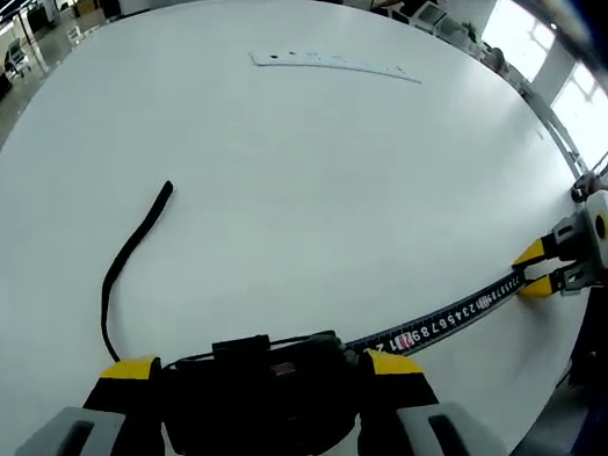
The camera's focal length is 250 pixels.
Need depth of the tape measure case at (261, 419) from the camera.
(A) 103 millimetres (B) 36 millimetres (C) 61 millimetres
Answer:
(C)
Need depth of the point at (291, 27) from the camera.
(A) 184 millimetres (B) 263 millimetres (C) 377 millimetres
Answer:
(C)
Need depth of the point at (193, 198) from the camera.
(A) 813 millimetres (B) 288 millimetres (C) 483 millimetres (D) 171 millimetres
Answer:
(D)
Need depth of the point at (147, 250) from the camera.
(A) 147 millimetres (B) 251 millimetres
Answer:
(A)
